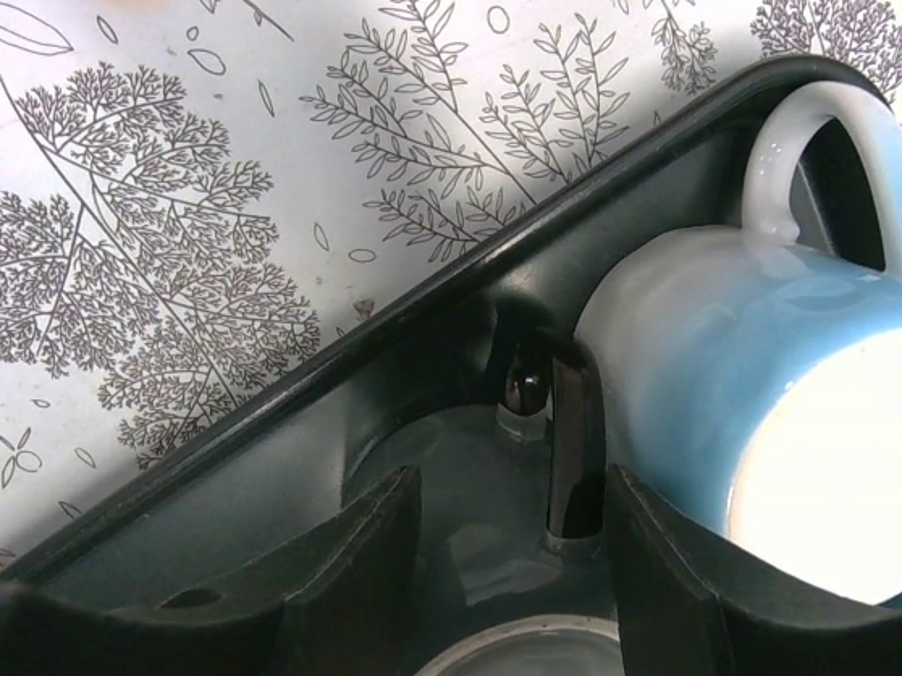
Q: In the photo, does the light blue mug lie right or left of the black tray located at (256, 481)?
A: right
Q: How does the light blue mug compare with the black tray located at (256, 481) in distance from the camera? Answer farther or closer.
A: closer
